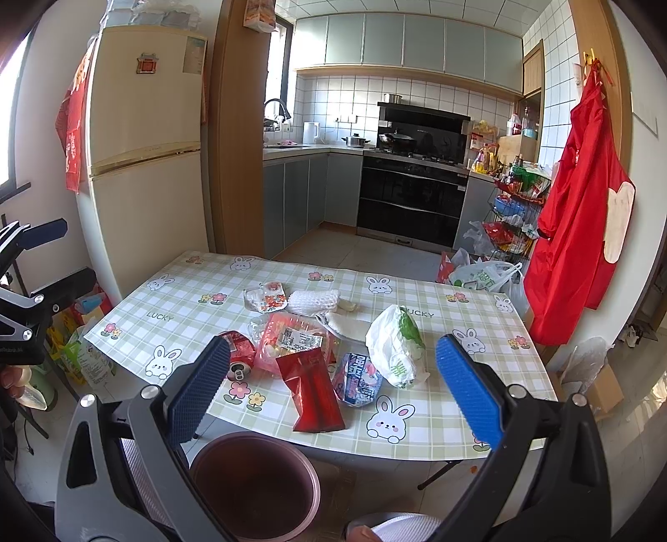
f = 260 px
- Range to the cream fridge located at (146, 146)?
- 0.616 m
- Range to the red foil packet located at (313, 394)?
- 0.382 m
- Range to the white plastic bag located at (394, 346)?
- 0.433 m
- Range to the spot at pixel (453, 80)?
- 1.722 m
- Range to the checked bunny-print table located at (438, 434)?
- 0.360 m
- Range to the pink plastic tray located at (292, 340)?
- 0.458 m
